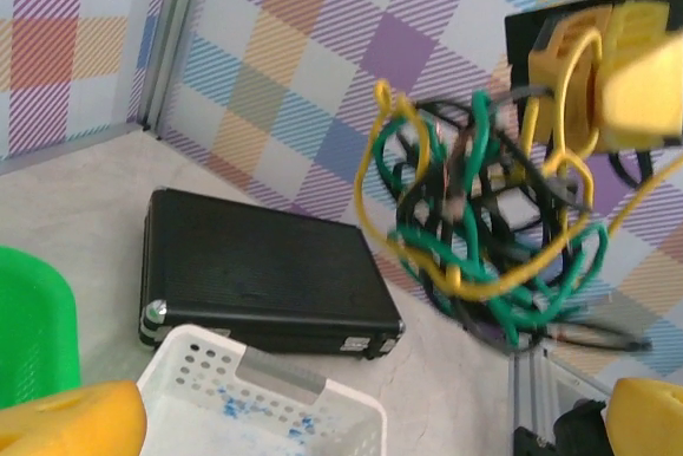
(1) Which vertical direction in the frame moves the gripper away from the white basket at (x=253, y=432)?
Options: up | down
Solution: up
(2) Answer right or left: which side of the green basket at (x=38, y=305) is the gripper on in the image?
Options: right | left
Solution: right
(3) The white basket at (x=253, y=432) stays where it is. Does the green basket at (x=38, y=305) need to move up or down in the image to get there?
Options: down | up
Solution: down
(4) Left or right: which way does the green basket at (x=38, y=305) travel to reach the white basket at (x=253, y=432) in this shot?
Options: right | left
Solution: right
